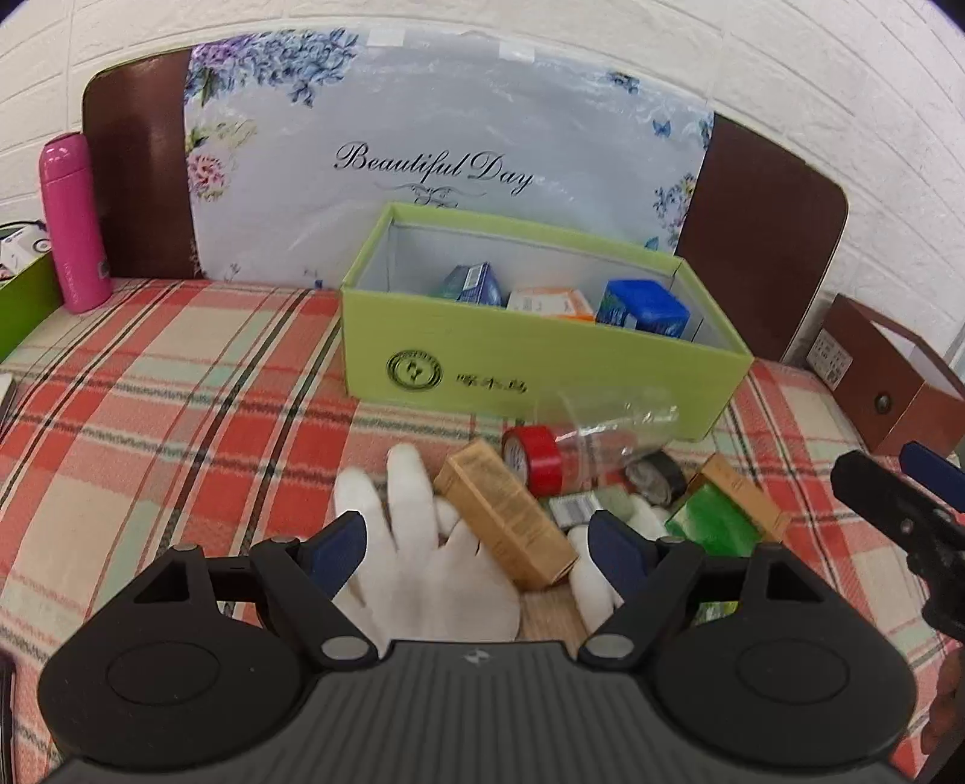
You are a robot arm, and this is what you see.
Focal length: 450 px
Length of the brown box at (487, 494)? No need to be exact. 8 cm
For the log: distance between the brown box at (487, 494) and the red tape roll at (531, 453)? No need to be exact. 4 cm
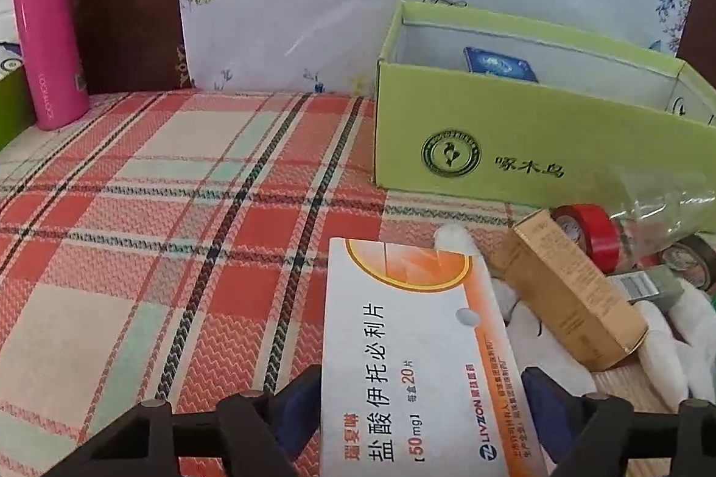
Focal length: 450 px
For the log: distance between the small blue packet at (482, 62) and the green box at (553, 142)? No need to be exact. 11 cm
